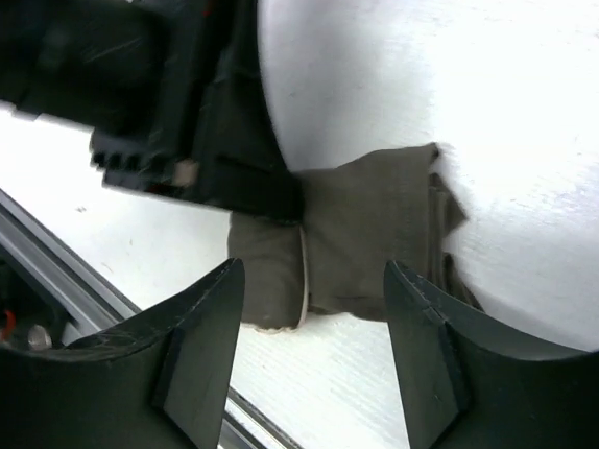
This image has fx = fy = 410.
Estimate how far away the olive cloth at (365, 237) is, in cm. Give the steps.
Actual size ≈ 12.6 cm
Edges: (229, 255), (457, 226)
Size in pixels = √((457 - 229)² + (255 - 226)²) = 230 px
Depth = focal length × actual size / size in pixels = 410 × 12.6 / 230 = 22.5 cm
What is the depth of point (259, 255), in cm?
22.9
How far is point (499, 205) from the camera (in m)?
0.19
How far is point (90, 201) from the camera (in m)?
0.35
